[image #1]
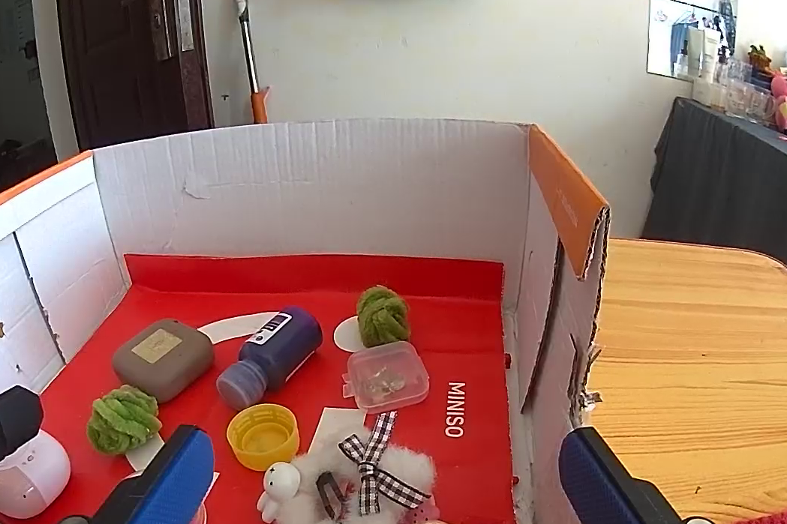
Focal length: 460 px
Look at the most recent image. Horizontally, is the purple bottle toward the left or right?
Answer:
Left.
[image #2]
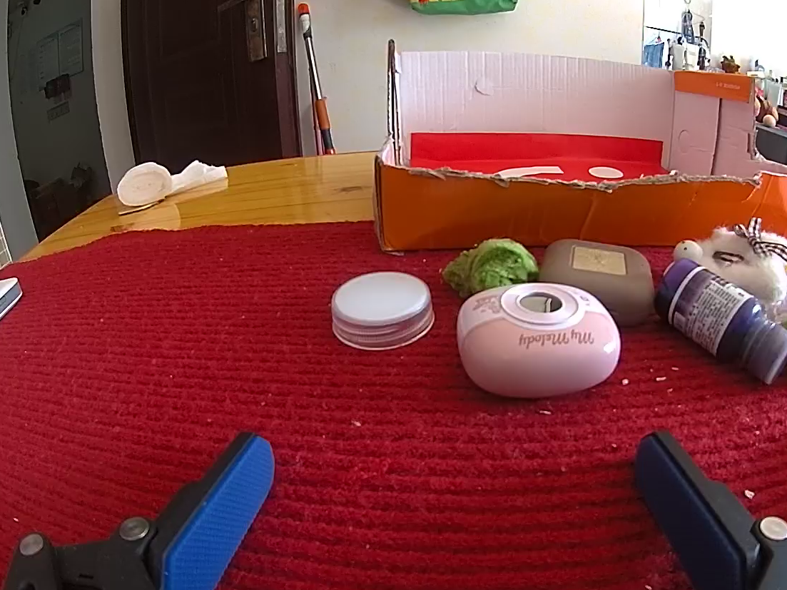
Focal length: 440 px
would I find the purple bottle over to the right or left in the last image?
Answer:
Right.
